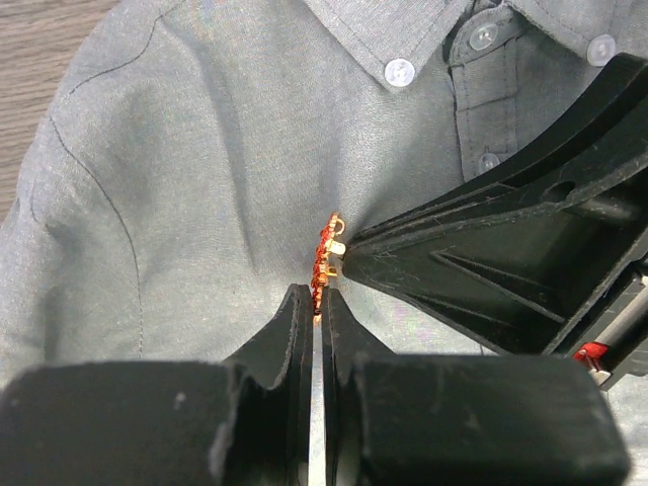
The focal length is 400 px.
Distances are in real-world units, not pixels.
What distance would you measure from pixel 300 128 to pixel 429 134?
5.9 centimetres

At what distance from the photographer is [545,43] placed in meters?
0.17

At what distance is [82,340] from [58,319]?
1.9 cm

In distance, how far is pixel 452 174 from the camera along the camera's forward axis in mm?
186

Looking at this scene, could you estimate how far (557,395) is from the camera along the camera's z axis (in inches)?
1.26

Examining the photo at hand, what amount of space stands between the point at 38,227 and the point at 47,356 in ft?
0.22

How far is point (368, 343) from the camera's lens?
9.0 cm

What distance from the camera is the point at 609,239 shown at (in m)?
0.12

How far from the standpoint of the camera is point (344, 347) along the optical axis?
0.09 metres

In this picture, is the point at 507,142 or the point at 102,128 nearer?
the point at 102,128

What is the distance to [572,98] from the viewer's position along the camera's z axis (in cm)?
17.6

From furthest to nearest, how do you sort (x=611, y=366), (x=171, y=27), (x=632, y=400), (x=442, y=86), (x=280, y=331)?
(x=632, y=400) > (x=442, y=86) > (x=171, y=27) > (x=611, y=366) > (x=280, y=331)

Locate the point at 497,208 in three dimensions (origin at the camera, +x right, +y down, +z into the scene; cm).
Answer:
(5.7, -1.2, 13.2)

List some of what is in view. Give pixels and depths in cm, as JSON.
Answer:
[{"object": "brooch", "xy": [326, 253], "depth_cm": 15.9}]

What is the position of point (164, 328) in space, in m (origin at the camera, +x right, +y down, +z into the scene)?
(-0.079, 0.041, 0.194)

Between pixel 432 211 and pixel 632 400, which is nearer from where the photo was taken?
pixel 432 211

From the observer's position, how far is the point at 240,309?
19.4cm

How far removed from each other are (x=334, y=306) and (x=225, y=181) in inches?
3.56
